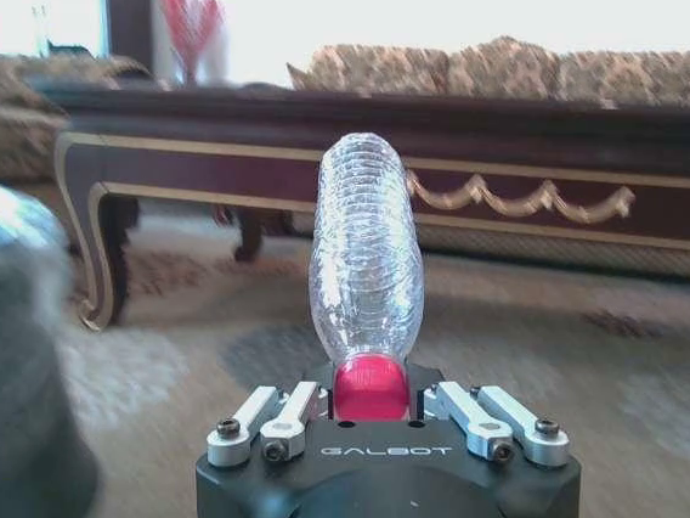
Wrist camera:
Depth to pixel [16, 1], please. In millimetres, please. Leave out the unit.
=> 2851
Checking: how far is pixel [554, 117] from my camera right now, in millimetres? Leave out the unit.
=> 696
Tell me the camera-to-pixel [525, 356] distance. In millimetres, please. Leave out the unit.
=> 1036
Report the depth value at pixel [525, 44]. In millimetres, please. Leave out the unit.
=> 2364
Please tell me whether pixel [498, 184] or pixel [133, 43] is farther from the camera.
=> pixel [133, 43]
